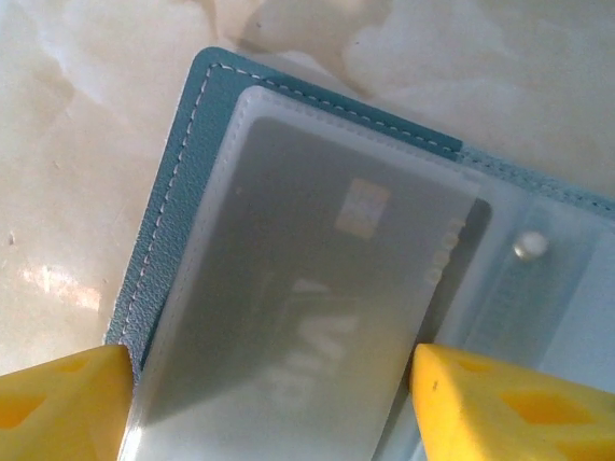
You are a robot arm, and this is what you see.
Q1. To drag the black credit card located at (324, 267) away from the snap stud, should I pull it rightward in the picture?
A1. No.

Q2. Would shifting the black credit card located at (324, 267) to the right, in the camera's view, reduce its clearance from the snap stud?
A2. Yes.

